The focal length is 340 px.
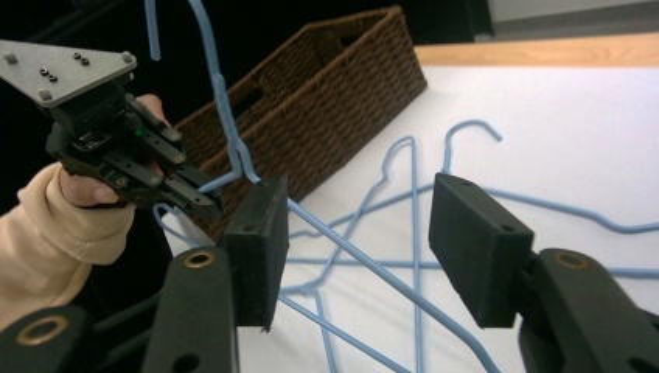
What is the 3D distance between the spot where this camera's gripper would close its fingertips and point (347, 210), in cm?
28.5

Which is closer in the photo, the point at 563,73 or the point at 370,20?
the point at 563,73

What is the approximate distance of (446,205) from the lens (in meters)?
0.093

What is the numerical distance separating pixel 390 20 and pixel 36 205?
1.457 ft

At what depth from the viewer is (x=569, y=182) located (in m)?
0.286

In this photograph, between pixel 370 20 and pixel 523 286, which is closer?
pixel 523 286

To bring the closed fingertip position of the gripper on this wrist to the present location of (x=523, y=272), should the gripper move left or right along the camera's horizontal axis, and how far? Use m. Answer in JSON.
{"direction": "right", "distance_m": 0.033}

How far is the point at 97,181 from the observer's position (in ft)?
0.856

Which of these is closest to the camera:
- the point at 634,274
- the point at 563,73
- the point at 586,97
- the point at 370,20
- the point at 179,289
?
the point at 179,289

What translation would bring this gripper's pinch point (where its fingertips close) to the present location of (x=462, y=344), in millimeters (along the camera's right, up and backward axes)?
(86, -106, -126)

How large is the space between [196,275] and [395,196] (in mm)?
323

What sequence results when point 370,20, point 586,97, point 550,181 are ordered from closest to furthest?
point 550,181, point 586,97, point 370,20

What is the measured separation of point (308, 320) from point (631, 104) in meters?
0.362

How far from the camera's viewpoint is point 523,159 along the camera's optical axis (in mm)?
327

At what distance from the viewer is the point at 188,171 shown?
10.06 inches

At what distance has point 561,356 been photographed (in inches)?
2.47

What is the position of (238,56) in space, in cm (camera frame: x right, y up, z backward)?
(-22.6, 32.5, -84.5)

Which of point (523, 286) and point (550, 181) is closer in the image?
point (523, 286)

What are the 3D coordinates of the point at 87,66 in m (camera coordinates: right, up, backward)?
(-0.159, 0.079, -0.221)

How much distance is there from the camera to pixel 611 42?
1.366 ft

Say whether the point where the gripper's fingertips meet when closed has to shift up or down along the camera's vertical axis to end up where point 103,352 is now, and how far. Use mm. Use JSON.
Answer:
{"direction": "down", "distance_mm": 24}

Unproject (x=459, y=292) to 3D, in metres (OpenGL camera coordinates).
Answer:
(0.034, -0.028, -0.087)

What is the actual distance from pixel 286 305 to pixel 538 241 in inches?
9.17

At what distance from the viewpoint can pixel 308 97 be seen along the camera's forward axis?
41.0cm

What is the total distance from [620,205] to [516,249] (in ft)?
0.842

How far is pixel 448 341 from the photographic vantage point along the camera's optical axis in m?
0.245
